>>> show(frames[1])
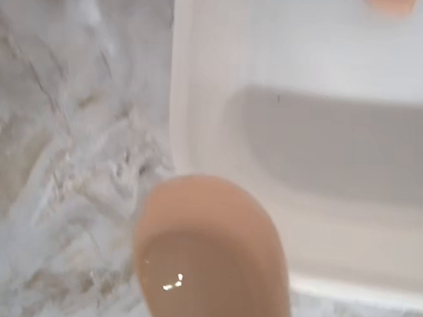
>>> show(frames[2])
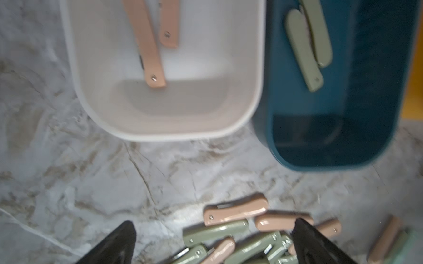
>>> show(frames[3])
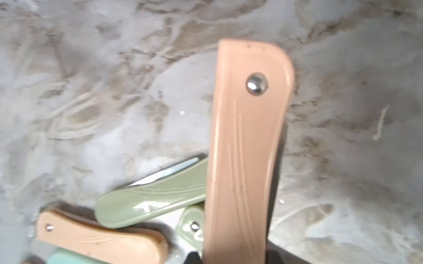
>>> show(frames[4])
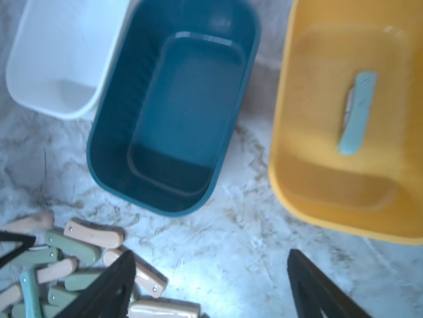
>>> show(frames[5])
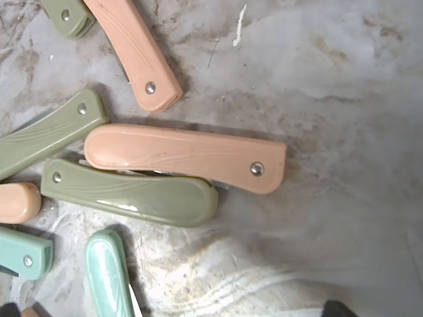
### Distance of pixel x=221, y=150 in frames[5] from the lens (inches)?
approx. 5.4 inches

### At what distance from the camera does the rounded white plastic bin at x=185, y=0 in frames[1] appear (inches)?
approx. 5.1 inches

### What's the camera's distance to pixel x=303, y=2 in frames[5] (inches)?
approx. 5.4 inches

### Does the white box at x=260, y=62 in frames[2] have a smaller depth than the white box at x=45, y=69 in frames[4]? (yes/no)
yes

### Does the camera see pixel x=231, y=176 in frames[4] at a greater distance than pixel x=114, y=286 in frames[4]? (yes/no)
yes

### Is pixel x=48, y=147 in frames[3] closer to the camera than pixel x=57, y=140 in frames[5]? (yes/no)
no

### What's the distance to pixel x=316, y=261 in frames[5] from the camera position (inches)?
approx. 5.4 inches

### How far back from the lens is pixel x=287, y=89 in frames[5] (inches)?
approx. 5.5 inches

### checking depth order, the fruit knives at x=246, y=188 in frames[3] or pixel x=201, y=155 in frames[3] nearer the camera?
the fruit knives at x=246, y=188 in frames[3]

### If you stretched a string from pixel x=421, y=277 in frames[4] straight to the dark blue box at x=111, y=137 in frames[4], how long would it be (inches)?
approx. 15.6 inches

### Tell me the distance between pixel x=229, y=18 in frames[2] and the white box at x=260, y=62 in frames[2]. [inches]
approx. 3.6 inches

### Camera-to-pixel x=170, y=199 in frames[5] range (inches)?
approx. 5.6 inches

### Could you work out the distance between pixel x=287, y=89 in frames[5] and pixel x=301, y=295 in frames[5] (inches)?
approx. 3.3 inches

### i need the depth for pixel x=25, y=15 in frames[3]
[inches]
approx. 8.3 inches

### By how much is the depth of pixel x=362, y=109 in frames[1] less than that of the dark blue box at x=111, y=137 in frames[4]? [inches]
2.1 inches

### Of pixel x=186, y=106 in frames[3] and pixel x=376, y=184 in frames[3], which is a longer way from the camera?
pixel x=186, y=106 in frames[3]

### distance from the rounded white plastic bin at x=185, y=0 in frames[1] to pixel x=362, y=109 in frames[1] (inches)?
approx. 3.6 inches

